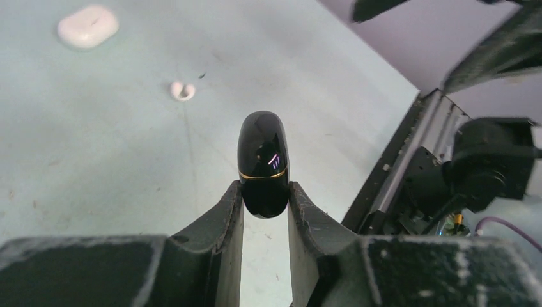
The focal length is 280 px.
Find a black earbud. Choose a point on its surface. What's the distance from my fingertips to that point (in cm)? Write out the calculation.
Where the fingertips would meet: at (268, 186), depth ~ 14.9 cm
Black earbud: at (262, 149), depth ~ 11.9 cm
Forward = object depth - fingertip depth = 11.9 - 14.9 = -3.0 cm
Right of the fingertips ~ -0.2 cm
Down from the fingertips ~ -1.9 cm
Straight-line distance = sqrt(forward**2 + right**2 + down**2) = sqrt((-3.0)**2 + (-0.2)**2 + (-1.9)**2) = 3.6 cm
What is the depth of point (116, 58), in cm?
31.4
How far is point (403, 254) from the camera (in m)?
0.033
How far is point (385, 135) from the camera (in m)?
0.442
